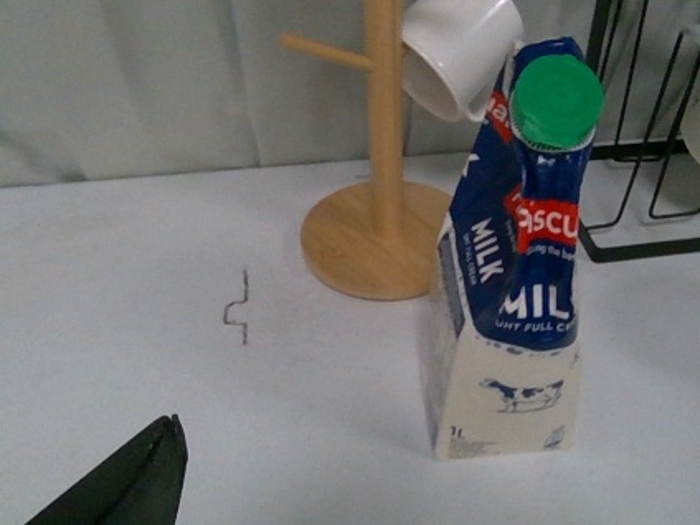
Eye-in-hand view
Does the green cap at <557, 99> span less than 1.6 inches in width?
Options: No | Yes

Yes

For the cup to reach the green cap at <557, 99>, which depth direction relative to the camera is needed: farther or closer?
Options: farther | closer

closer

